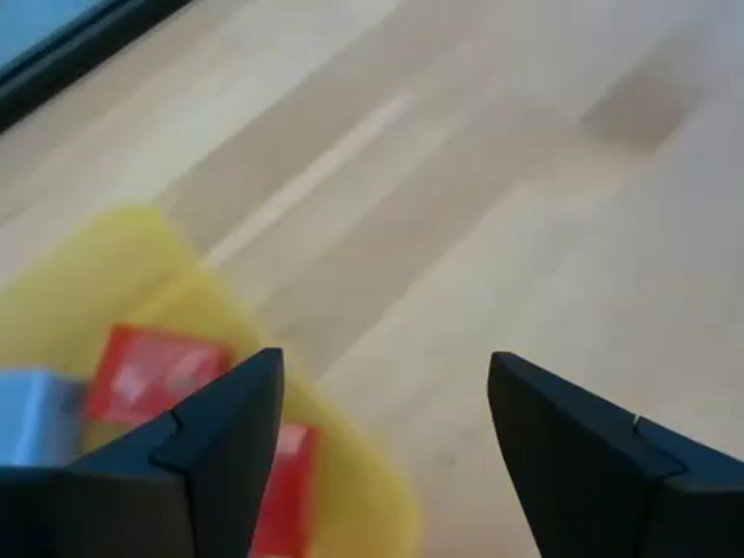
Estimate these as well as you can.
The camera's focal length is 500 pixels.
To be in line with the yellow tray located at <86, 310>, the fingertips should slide 0.15 m left.
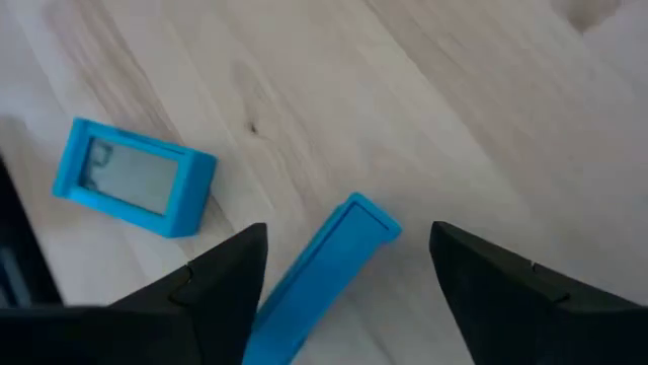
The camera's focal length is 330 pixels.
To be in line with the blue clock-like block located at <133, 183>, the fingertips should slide 0.09 m left.
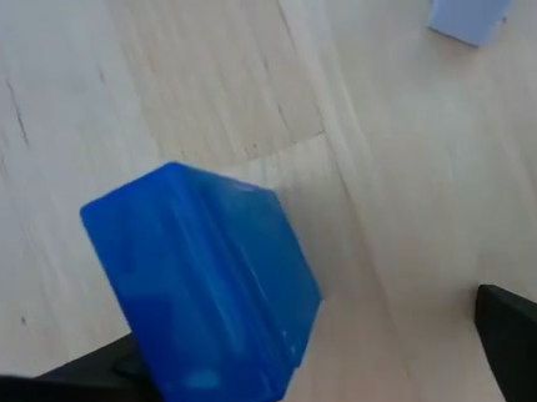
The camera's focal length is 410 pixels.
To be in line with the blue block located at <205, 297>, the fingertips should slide 0.03 m left.
